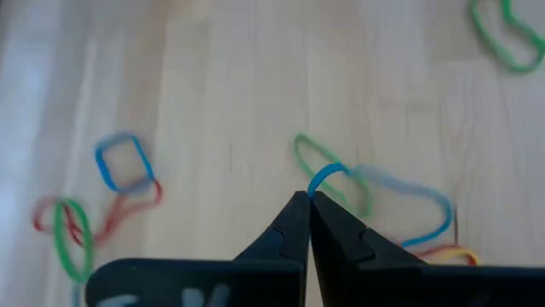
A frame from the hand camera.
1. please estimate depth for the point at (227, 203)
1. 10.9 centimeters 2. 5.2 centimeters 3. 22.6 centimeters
3
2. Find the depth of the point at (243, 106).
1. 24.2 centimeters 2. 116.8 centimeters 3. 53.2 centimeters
1
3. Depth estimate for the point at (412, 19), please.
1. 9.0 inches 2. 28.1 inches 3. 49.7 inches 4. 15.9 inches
1
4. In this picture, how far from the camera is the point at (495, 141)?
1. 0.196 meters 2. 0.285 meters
1
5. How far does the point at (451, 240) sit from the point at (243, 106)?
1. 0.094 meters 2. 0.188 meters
2
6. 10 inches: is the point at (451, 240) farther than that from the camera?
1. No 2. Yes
1
